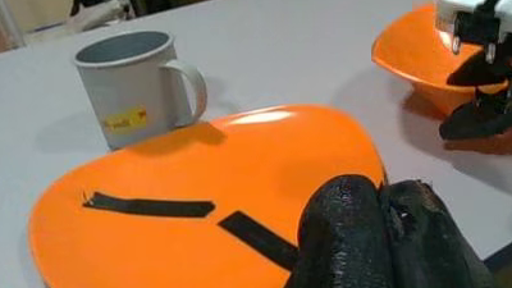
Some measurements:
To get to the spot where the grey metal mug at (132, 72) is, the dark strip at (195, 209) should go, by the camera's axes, 0.058 m to the left, 0.098 m up and 0.040 m forward.
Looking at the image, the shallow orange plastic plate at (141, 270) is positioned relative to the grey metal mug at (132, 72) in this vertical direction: down.
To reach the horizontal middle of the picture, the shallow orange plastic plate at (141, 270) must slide right.
